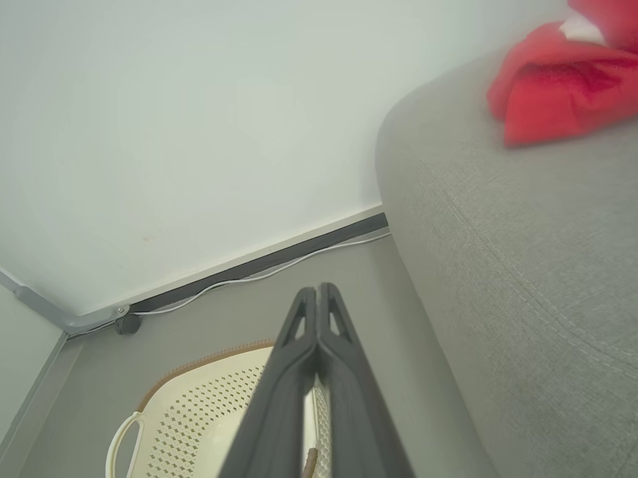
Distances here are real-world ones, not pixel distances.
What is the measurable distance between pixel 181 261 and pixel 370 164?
564 millimetres

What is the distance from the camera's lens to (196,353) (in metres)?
0.77

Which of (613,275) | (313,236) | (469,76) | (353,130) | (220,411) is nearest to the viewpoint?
(613,275)

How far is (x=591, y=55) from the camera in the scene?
0.774 ft

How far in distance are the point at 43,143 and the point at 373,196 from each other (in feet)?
2.38

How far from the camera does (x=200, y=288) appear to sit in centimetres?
94.6

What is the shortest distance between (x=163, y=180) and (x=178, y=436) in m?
0.53

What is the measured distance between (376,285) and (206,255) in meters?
0.47

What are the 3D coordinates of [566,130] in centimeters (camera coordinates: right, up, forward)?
(18.9, 8.3, 25.6)

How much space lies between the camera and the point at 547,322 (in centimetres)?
19.8

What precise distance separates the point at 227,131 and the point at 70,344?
0.81m

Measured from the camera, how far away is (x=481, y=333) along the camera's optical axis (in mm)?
250

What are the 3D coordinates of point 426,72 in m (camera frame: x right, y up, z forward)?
(0.210, 0.328, 0.672)

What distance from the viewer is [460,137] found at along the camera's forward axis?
0.35 metres

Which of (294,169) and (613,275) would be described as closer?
(613,275)

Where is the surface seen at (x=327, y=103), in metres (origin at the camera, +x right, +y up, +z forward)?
(0.016, 0.274, 0.688)

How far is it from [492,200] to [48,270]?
3.482ft

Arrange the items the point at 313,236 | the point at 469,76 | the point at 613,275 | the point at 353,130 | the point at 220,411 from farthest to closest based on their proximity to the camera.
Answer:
the point at 313,236, the point at 353,130, the point at 220,411, the point at 469,76, the point at 613,275

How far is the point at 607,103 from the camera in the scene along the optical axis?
0.23 metres

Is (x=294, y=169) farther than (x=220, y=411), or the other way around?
(x=294, y=169)

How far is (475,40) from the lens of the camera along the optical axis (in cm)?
64.6

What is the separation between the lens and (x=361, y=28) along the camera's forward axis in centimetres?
61.4

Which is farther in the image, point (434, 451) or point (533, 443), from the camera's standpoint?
point (434, 451)
